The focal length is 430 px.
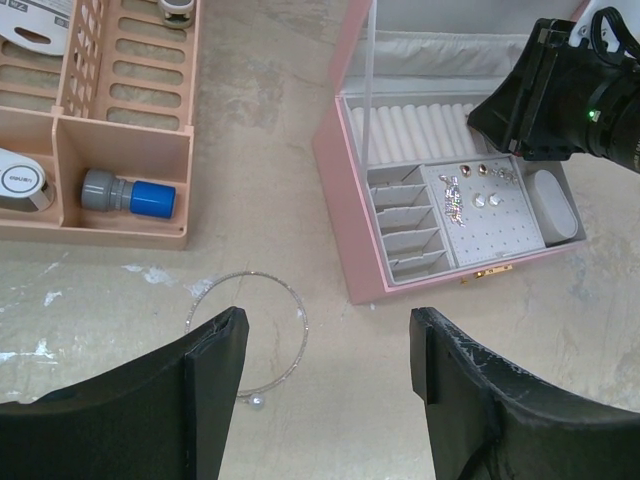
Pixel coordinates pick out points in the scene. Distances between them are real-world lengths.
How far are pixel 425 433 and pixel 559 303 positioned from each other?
0.225 meters

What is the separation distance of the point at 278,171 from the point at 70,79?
0.579 feet

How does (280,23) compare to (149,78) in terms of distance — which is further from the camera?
(280,23)

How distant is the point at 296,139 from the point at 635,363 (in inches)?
18.78

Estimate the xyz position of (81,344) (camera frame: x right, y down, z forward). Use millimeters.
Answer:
(-178, 78, 335)

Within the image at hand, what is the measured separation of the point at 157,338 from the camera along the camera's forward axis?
35.0 centimetres

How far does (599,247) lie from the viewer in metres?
0.514

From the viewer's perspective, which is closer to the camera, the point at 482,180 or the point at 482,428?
the point at 482,428

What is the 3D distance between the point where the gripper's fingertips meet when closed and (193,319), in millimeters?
243

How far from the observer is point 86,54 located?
34.3 cm

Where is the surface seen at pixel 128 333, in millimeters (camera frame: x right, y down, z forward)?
(-148, 73, 345)

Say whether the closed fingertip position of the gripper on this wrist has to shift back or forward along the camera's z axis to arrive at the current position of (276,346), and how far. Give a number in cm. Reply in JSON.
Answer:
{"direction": "forward", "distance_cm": 22.6}

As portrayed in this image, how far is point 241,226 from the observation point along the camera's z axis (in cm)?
39.4

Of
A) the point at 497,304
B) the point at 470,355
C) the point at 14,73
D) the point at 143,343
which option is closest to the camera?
the point at 470,355

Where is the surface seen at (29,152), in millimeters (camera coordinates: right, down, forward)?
(-211, -64, 330)

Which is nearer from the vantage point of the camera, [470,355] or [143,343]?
[470,355]

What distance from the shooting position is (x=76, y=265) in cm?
34.9

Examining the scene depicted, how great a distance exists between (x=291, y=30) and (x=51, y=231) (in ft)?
1.017

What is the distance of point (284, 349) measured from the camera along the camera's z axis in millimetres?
375

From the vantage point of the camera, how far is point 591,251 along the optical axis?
1.670ft

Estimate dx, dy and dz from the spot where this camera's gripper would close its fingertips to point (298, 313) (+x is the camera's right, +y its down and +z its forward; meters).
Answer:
(-0.023, 0.039, 0.239)

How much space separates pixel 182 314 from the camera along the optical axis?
1.182 ft

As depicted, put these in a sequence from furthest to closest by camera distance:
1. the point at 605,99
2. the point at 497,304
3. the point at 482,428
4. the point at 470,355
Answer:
the point at 497,304
the point at 605,99
the point at 470,355
the point at 482,428

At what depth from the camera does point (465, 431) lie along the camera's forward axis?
8.6 cm

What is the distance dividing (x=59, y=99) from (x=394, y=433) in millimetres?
366

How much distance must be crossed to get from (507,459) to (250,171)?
1.222 ft

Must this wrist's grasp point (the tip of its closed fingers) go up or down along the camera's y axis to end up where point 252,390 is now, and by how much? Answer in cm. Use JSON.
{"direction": "down", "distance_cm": 9.8}
